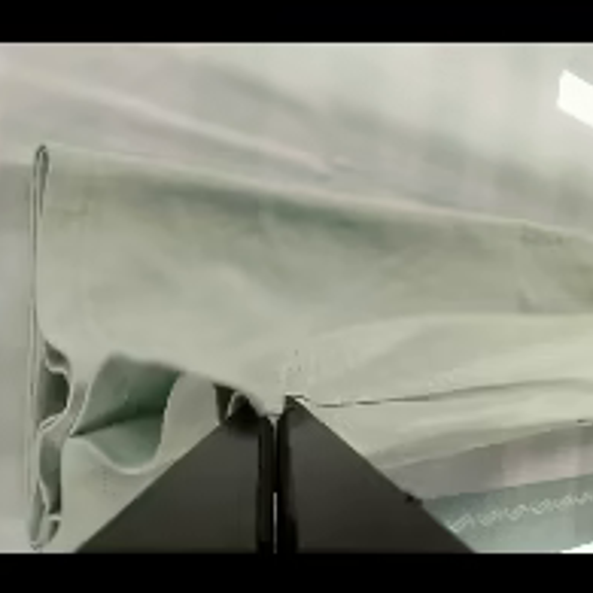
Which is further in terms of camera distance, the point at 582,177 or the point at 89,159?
the point at 582,177

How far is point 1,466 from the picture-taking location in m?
0.25

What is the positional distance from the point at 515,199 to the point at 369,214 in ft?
0.49

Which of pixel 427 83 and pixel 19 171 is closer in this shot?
pixel 19 171

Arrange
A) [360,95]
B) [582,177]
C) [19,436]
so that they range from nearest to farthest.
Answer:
[19,436] < [360,95] < [582,177]

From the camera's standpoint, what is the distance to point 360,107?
37.2 centimetres

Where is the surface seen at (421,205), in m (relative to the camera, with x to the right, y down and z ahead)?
(0.069, -0.050, 0.405)

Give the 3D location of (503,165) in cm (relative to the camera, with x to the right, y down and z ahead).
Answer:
(13.0, -8.2, 46.2)

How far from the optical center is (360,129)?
1.221 ft

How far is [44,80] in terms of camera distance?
260 millimetres

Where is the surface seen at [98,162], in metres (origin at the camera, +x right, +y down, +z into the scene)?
(-0.073, -0.050, 0.271)

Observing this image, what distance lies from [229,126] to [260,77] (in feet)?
0.10

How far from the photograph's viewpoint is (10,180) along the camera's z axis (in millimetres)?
251

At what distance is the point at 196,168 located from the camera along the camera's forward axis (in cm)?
30.3

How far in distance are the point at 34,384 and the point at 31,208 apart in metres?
0.06

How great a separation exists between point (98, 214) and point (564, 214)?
36.1cm

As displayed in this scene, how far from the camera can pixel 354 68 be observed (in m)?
0.37

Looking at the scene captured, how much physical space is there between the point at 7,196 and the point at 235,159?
0.336ft

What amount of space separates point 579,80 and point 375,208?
24.8cm

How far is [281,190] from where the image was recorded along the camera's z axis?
33.2cm

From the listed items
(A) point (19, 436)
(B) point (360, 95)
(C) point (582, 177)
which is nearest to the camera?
(A) point (19, 436)

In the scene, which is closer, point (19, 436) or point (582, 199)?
point (19, 436)

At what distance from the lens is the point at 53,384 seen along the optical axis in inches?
10.07
